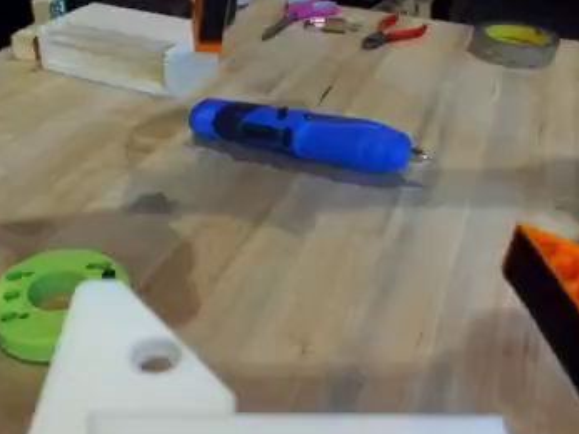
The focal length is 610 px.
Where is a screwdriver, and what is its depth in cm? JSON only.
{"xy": [347, 142], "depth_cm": 52.5}
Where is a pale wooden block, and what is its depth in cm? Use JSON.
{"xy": [110, 44], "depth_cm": 69.6}
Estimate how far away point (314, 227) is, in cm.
47.7
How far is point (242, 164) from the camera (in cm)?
55.7
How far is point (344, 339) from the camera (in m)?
0.380
